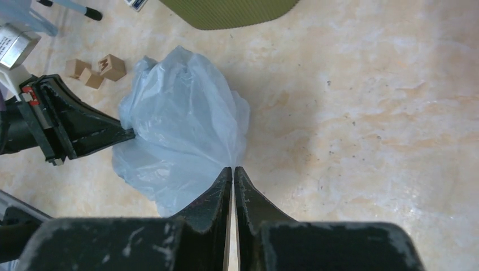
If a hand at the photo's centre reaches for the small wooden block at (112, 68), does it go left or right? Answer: left
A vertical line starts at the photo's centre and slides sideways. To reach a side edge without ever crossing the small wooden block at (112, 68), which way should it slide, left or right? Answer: right
